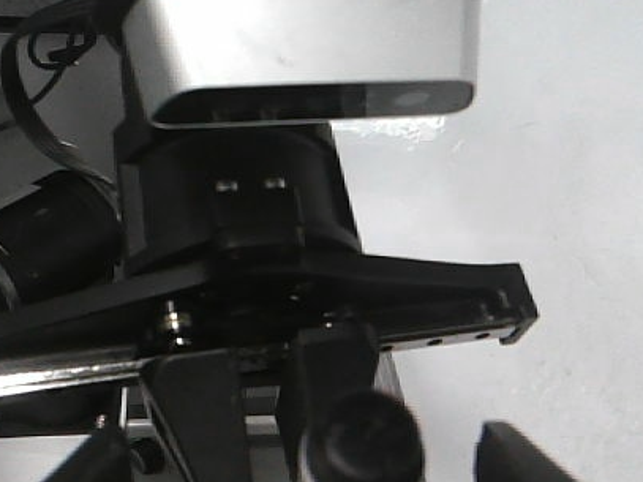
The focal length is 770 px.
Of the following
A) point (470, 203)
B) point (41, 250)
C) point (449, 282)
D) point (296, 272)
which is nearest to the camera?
point (296, 272)

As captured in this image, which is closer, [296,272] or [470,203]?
[296,272]

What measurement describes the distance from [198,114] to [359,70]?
0.102 feet

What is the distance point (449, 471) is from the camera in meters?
0.357

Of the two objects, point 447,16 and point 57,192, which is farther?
point 57,192

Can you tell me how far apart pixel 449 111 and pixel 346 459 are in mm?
88

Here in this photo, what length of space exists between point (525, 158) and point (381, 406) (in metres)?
0.396

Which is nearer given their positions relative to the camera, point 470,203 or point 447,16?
point 447,16

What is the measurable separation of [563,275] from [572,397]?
0.227 feet

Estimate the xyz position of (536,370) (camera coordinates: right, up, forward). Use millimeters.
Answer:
(100, -61, 362)

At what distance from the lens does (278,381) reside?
0.190 meters

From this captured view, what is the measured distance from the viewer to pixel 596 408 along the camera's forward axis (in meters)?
0.330

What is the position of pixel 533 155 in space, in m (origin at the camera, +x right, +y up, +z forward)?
(0.123, 0.050, 0.455)

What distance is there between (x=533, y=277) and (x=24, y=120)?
264 millimetres

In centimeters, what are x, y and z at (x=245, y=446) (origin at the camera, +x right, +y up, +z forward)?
(-1.6, -4.4, 16.4)

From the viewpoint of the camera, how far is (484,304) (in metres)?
0.206

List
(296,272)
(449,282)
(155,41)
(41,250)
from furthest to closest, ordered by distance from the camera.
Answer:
(41,250)
(449,282)
(296,272)
(155,41)

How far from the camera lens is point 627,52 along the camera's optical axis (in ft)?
1.493

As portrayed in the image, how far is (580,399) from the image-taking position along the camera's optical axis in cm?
33.8

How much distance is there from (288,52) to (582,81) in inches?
14.62

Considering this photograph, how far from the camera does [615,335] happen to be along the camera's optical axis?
34.7 centimetres

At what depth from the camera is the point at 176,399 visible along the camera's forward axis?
0.167 metres

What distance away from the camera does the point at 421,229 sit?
47.6 centimetres
